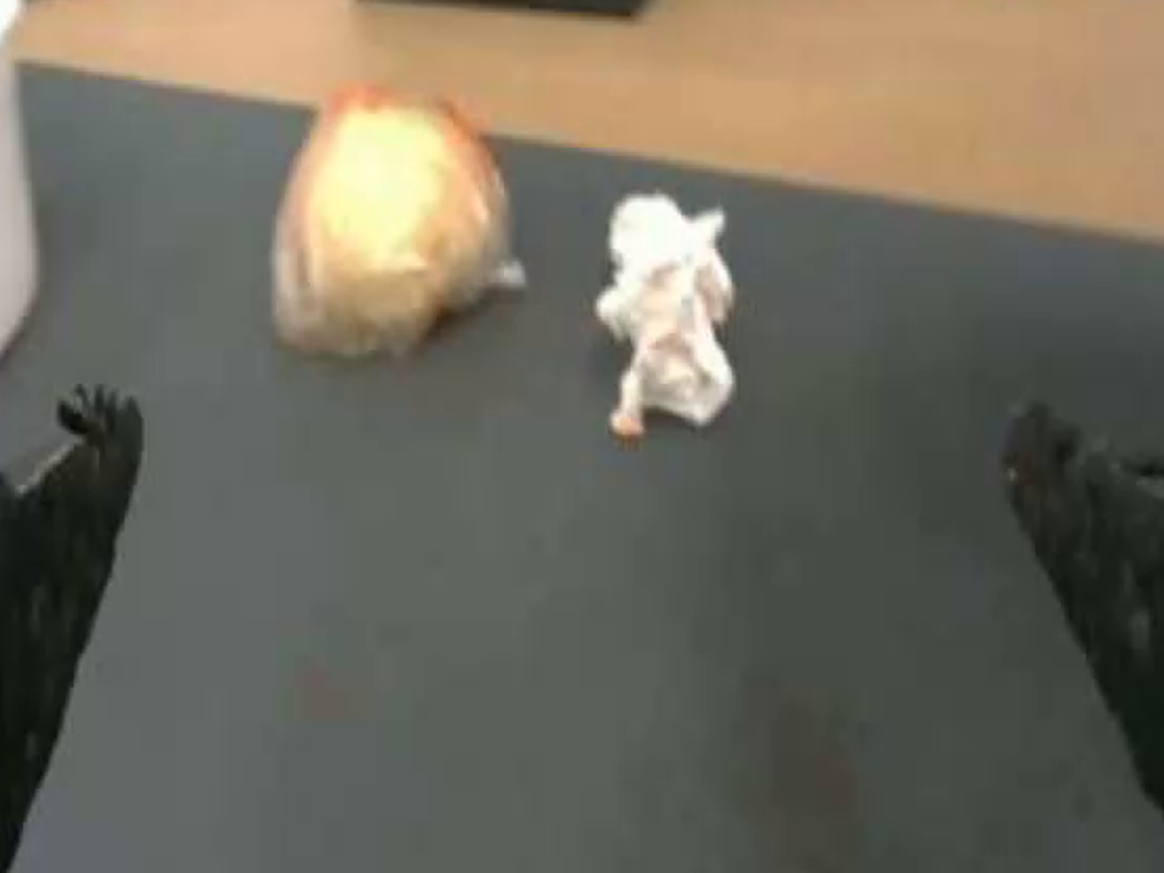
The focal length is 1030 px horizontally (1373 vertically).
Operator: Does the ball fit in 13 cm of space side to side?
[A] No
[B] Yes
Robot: [B] Yes
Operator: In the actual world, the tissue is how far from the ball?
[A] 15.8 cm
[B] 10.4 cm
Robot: [B] 10.4 cm
